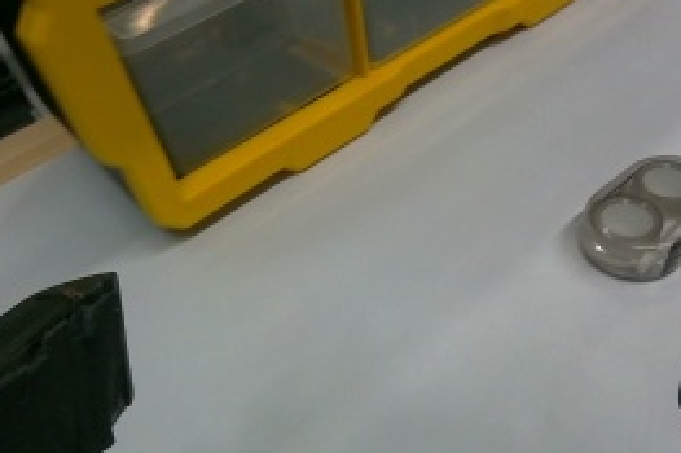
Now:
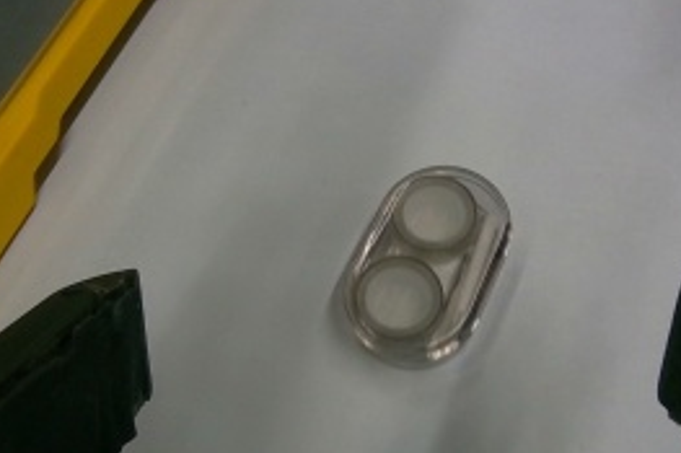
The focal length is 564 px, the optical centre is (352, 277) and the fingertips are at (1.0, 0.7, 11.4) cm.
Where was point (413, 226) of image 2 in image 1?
[649, 185]
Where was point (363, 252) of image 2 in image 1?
[608, 189]
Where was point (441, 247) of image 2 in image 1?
[667, 200]
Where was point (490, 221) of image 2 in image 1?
out of view
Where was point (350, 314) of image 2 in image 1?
[587, 221]
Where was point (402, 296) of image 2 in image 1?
[630, 217]
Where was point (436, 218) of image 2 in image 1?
[668, 185]
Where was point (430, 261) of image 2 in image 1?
[657, 204]
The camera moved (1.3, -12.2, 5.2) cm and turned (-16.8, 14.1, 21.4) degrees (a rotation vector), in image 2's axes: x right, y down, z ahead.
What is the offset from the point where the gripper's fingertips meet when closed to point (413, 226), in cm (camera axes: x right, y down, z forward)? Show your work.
Same point in image 1: (649, 185)
Lens distortion: small
With the camera's turn undone = (649, 185) rotated by (16.8, -14.1, -21.4) degrees = (430, -63)
Shift in y = -63 − 226 = -289 px
Pixels from centre = -63 − 277 = -340 px
Depth = (focal length × move down − pixels from centre × move ahead) ÷ shift = (564 × (-12.2) − (-340) × 5.2) ÷ (-289) = (-6880.8 − (-1768)) ÷ (-289) = -5112.8 ÷ (-289) = 17.7 cm
Right of the camera = (x − centre x) × depth ÷ focal length = (413 − 352) × 17.7 ÷ 564 = 1.9 cm
Down from the camera = (y − centre y) × depth ÷ focal length = (226 − 277) × 17.7 ÷ 564 = -1.6 cm
From the fingertips = (right, down, depth) − fingertips = (1.9, -1.6, 17.7) − (1.0, 0.7, 11.4) = (0.9, -2.3, 6.3) cm
Between the fingers? no
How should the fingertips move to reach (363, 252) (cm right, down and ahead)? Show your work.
Same point in image 1: (608, 189)
Lens distortion: small
With the camera's turn undone = (608, 189) rotated by (16.8, -14.1, -21.4) degrees = (394, -47)
Shift in y = -47 − 252 = -299 px
Pixels from centre = -47 − 277 = -324 px
Depth = (focal length × move down − pixels from centre × move ahead) ÷ shift = (564 × (-12.2) − (-324) × 5.2) ÷ (-299) = (-6880.8 − (-1684.8)) ÷ (-299) = -5196 ÷ (-299) = 17.4 cm
Right of the camera = (x − centre x) × depth ÷ focal length = (363 − 352) × 17.4 ÷ 564 = 0.3 cm
Down from the camera = (y − centre y) × depth ÷ focal length = (252 − 277) × 17.4 ÷ 564 = -0.8 cm
From the fingertips = (right, down, depth) − fingertips = (0.3, -0.8, 17.4) − (1.0, 0.7, 11.4) = (-0.7, -1.5, 6.0) cm
Between the fingers? no
